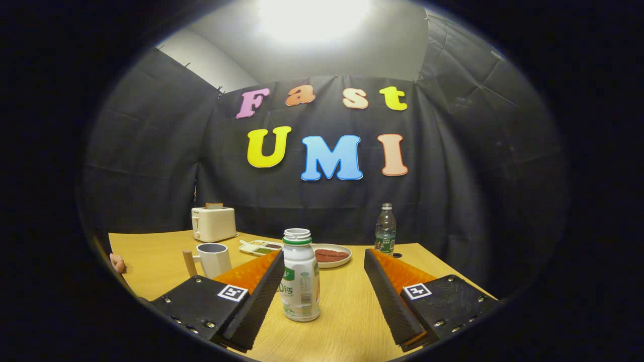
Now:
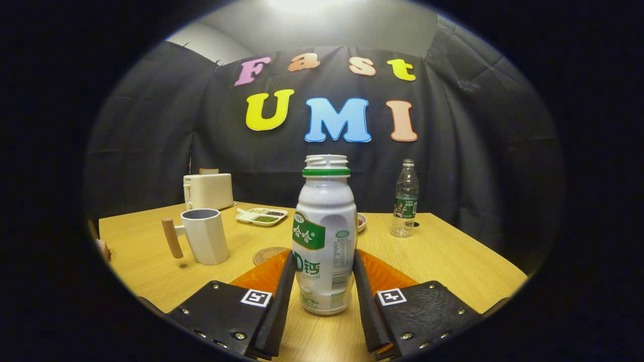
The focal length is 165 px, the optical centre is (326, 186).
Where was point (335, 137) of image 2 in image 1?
[329, 175]
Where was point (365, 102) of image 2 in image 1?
[357, 139]
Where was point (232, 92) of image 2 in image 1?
[234, 125]
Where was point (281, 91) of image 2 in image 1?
[279, 128]
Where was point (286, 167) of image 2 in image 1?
[283, 203]
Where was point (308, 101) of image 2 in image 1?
[304, 140]
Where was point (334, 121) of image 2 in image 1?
[328, 160]
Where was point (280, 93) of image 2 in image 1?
[279, 130]
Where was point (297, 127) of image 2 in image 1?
[294, 166]
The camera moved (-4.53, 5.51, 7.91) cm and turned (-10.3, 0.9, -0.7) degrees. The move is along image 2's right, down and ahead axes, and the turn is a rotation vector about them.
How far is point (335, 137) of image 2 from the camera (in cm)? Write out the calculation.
In image 1: (329, 175)
Lens distortion: too large to triangulate
Depth by eye ~ 86.3 cm
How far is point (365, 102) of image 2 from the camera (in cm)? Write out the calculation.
In image 1: (357, 139)
Lens distortion: too large to triangulate
Depth by eye ~ 83.8 cm
